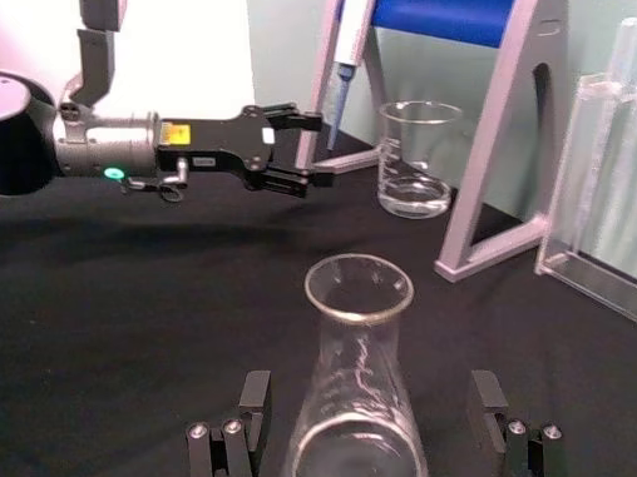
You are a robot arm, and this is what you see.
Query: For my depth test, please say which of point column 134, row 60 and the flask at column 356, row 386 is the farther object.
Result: Point column 134, row 60.
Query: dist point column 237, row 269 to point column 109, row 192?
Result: 25.5 centimeters.
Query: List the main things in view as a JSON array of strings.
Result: ["robot arm with gripper", "conical flask", "beaker", "pipette", "stand", "clear rack", "gripper fingers", "black table surface"]
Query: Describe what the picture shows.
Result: A robot arm with an open gripper reaches over a black surface holding glassware, with a pipette on a stand behind and another gripper's fingers on either side of a conical flask in the foreground.
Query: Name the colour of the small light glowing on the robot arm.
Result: Green
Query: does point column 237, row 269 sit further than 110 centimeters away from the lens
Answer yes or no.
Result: No.
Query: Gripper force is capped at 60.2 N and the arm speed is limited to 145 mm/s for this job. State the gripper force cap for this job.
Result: 60.2 N
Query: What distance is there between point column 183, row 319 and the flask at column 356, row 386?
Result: 24.8 centimeters.
